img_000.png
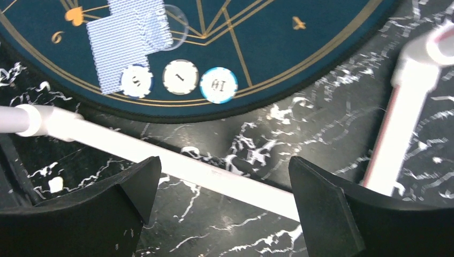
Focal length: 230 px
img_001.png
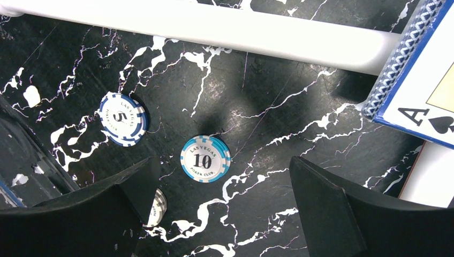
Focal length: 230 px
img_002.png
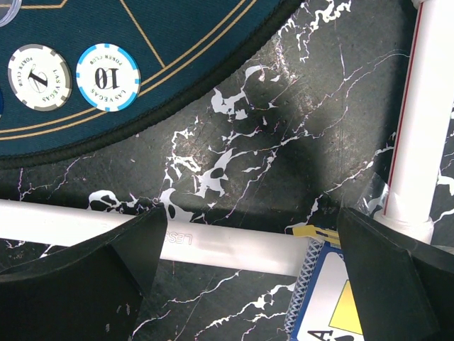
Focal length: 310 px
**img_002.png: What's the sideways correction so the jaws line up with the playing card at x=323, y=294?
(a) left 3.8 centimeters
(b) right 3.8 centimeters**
b

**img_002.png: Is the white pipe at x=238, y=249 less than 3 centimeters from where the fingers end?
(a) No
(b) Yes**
a

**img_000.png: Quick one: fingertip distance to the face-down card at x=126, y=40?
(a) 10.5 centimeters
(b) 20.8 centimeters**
b

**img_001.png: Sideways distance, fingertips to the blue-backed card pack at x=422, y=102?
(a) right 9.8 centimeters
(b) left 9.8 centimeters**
a

